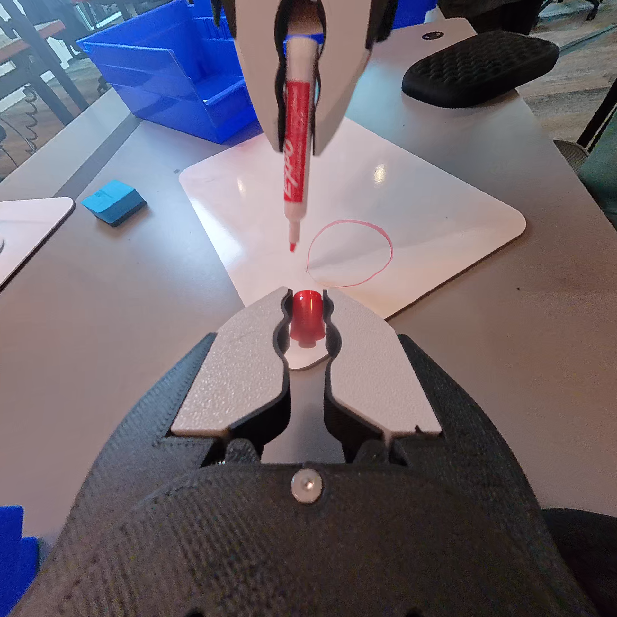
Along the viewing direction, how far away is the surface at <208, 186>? That's 0.311 m.
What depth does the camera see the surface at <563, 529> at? Its depth is about 0.107 m.
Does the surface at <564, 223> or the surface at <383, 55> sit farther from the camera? The surface at <383, 55>, by depth.
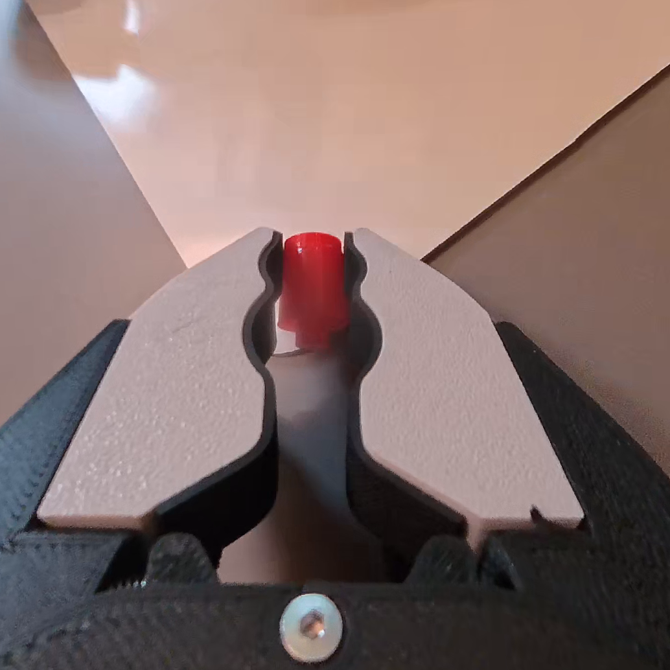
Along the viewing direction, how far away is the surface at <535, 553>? That's 0.065 m.
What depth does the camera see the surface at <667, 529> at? Its depth is about 0.068 m.
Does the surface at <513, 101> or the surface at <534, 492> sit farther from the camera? The surface at <513, 101>, by depth.
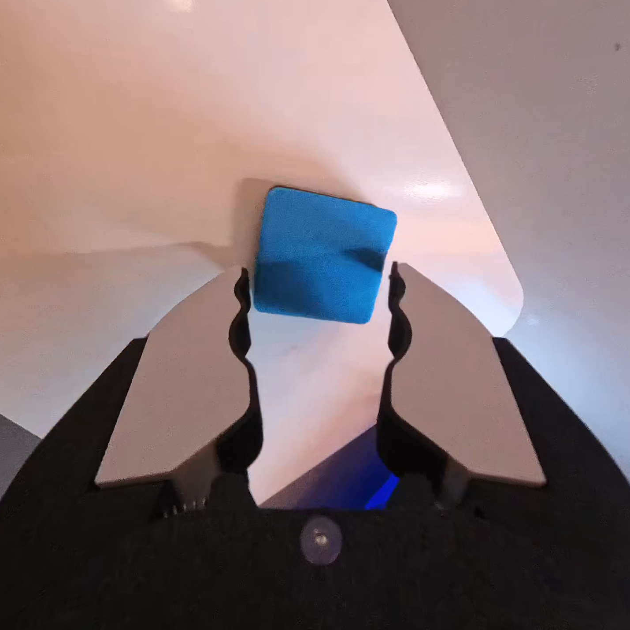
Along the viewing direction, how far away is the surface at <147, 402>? That's 0.076 m.
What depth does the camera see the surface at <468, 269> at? Its depth is about 0.174 m.
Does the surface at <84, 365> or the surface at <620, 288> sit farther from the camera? The surface at <620, 288>, by depth.
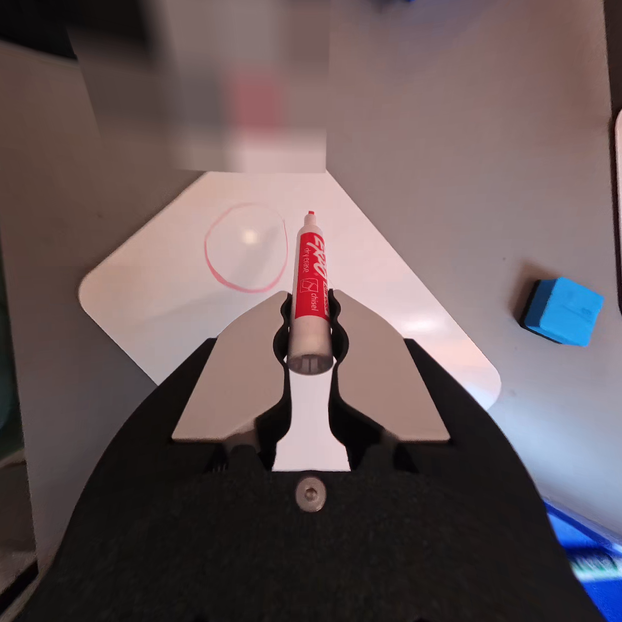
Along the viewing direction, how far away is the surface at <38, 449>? That's 0.212 m.
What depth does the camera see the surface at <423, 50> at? Its depth is about 0.238 m.
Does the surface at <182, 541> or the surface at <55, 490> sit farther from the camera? The surface at <55, 490>, by depth.
